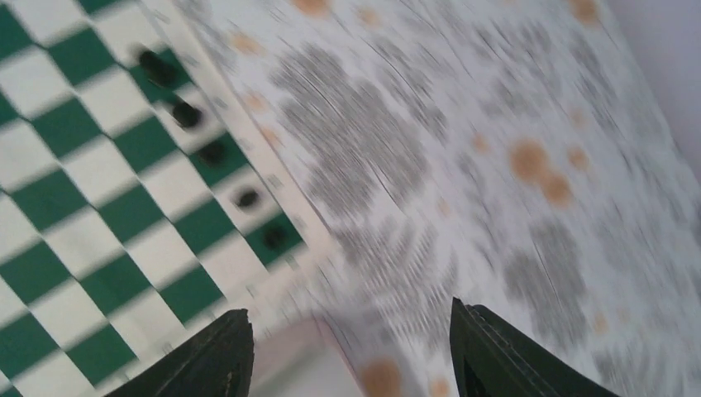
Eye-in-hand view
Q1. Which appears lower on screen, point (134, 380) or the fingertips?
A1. Point (134, 380) is lower in the picture.

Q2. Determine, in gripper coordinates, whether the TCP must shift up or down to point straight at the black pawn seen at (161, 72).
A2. Go up.

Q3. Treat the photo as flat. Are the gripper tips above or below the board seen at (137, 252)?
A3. In the photo, the gripper tips are below the board seen at (137, 252).

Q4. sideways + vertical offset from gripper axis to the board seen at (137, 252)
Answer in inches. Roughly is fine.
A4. You'd move 6 in to the left and 3 in down.

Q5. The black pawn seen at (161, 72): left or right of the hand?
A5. The black pawn seen at (161, 72)? left.

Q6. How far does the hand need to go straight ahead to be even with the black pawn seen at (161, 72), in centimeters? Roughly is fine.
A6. Still 20 cm.

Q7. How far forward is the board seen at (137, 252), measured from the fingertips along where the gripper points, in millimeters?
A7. Still 143 mm.

